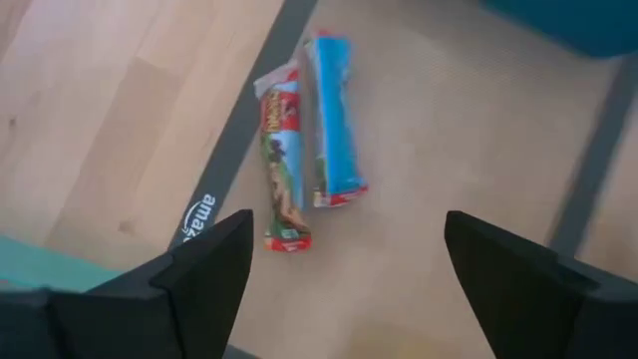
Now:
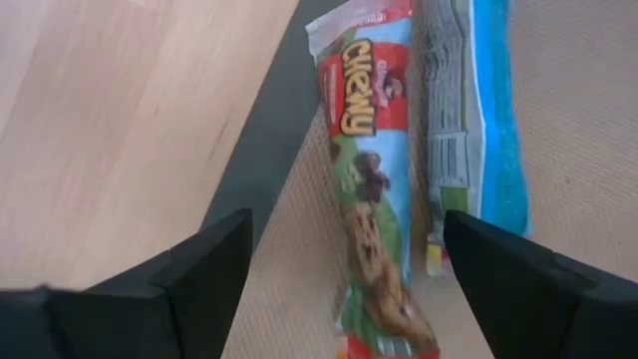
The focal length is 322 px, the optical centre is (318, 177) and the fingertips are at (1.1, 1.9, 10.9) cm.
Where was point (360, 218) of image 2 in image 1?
[272, 170]
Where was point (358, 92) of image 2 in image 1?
[272, 113]
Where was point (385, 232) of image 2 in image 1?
[282, 175]
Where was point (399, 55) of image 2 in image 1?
[292, 96]
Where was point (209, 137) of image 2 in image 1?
[203, 136]
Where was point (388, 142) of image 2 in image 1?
[285, 135]
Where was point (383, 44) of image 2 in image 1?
[285, 91]
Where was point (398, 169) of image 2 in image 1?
[290, 148]
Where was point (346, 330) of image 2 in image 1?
[271, 235]
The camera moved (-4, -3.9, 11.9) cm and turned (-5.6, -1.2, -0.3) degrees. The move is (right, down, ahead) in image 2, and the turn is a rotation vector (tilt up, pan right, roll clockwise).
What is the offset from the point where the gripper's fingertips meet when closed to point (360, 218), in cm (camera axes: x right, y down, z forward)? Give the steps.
In image 1: (272, 170)
Lens distortion: small
Without the rotation = (272, 170) rotated by (5.6, 1.2, 0.3) degrees = (279, 138)
Disparity in x = 279 − 360 = -81 px
Pixels from centre = 279 − 318 = -39 px
Depth = (focal length × move right − pixels from centre × move ahead) ÷ disparity = (322 × (-4) − (-39) × 11.9) ÷ (-81) = (-1288 − (-464.1)) ÷ (-81) = -823.9 ÷ (-81) = 10.2 cm
Right of the camera = (x − centre x) × depth ÷ focal length = (360 − 318) × 10.2 ÷ 322 = 1.3 cm
Down from the camera = (y − centre y) × depth ÷ focal length = (218 − 177) × 10.2 ÷ 322 = 1.3 cm
From the fingertips = (right, down, depth) − fingertips = (1.3, 1.3, 10.2) − (1.1, 1.9, 10.9) = (0.2, -0.6, -0.7) cm
Between the fingers? yes
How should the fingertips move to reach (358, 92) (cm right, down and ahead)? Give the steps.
In image 1: (272, 113)
Lens distortion: small
Without the rotation = (272, 113) rotated by (5.6, 1.2, 0.3) degrees = (278, 80)
Disparity in x = 278 − 358 = -80 px
Pixels from centre = 278 − 318 = -40 px
Depth = (focal length × move right − pixels from centre × move ahead) ÷ disparity = (322 × (-4) − (-40) × 11.9) ÷ (-80) = (-1288 − (-476)) ÷ (-80) = -812 ÷ (-80) = 10.2 cm
Right of the camera = (x − centre x) × depth ÷ focal length = (358 − 318) × 10.2 ÷ 322 = 1.3 cm
Down from the camera = (y − centre y) × depth ÷ focal length = (92 − 177) × 10.2 ÷ 322 = -2.7 cm
From the fingertips = (right, down, depth) − fingertips = (1.3, -2.7, 10.2) − (1.1, 1.9, 10.9) = (0.2, -4.6, -0.7) cm
Between the fingers? no
